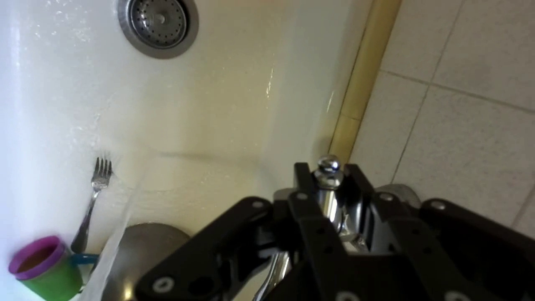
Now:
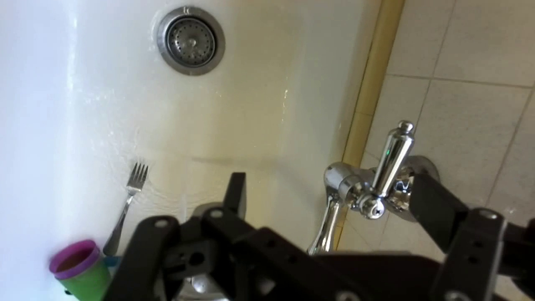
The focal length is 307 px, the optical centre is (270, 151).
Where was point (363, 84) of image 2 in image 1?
[352, 80]
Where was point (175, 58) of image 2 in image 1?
[141, 37]
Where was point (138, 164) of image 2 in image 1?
[101, 158]
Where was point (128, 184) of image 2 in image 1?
[93, 179]
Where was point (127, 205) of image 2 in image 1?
[92, 201]
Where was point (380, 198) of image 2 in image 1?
hidden
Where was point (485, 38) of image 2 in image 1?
[508, 34]
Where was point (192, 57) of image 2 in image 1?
[162, 36]
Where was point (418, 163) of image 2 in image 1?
[402, 196]
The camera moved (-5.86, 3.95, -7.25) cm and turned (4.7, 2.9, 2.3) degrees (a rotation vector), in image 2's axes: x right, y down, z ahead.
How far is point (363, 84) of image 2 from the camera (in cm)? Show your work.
In image 1: (352, 80)
Lens distortion: small
Corrected for the turn = (352, 80) rotated by (-4.7, -2.9, -2.3) degrees = (332, 104)
Disparity in x = 332 - 363 = -31 px
Pixels from centre = 332 - 270 = 62 px
Depth = (focal length * move right - pixels from centre * move ahead) / disparity = (307 * (-5.86) - 62 * (-7.25)) / (-31) = (-1799.02 - (-449.5)) / (-31) = -1349.52 / (-31) = 43.5 cm
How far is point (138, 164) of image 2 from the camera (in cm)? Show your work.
In image 1: (101, 158)
Lens distortion: small
Corrected for the turn = (101, 158) rotated by (-4.7, -2.9, -2.3) degrees = (80, 191)
Disparity in x = 80 - 138 = -58 px
Pixels from centre = 80 - 270 = -190 px
Depth = (focal length * move right - pixels from centre * move ahead) / disparity = (307 * (-5.86) - (-190) * (-7.25)) / (-58) = (-1799.02 - 1377.5) / (-58) = -3176.52 / (-58) = 54.8 cm
